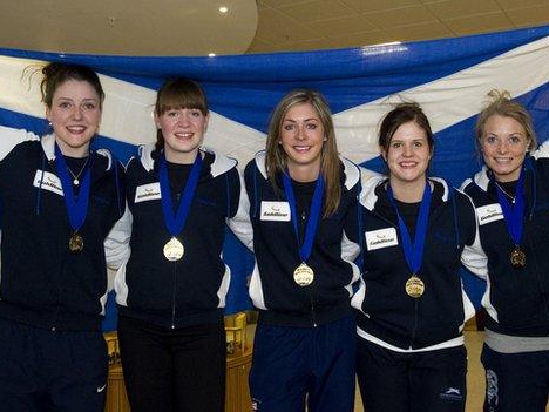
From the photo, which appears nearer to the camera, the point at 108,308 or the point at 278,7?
the point at 108,308

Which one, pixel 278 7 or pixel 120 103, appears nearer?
pixel 120 103

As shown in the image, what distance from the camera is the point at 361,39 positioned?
788cm

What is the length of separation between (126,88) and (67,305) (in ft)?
3.71

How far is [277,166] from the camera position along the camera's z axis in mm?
2369

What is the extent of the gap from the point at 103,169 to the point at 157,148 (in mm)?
243

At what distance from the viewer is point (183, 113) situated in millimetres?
2355

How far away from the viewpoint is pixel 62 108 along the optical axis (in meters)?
2.23

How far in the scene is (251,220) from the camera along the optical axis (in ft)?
7.81

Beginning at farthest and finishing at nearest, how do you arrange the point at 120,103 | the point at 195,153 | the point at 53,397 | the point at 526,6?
1. the point at 526,6
2. the point at 120,103
3. the point at 195,153
4. the point at 53,397

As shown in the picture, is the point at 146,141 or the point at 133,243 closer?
the point at 133,243

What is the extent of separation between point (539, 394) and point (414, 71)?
141 centimetres

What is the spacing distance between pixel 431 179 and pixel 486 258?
360 mm

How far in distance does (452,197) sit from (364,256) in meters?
0.39

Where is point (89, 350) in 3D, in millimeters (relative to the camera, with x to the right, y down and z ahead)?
(-607, 474, 2087)

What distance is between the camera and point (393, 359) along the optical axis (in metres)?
2.13

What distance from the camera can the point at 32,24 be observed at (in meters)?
6.72

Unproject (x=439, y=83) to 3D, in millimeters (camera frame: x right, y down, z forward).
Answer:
(731, -542, 2750)

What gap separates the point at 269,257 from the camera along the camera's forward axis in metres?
2.29

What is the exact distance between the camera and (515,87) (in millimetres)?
2655

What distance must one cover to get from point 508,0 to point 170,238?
564 cm

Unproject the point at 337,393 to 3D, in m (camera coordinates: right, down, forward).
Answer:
(0.22, 0.65, 2.17)

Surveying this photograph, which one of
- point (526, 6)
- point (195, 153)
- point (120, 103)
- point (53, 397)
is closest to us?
point (53, 397)
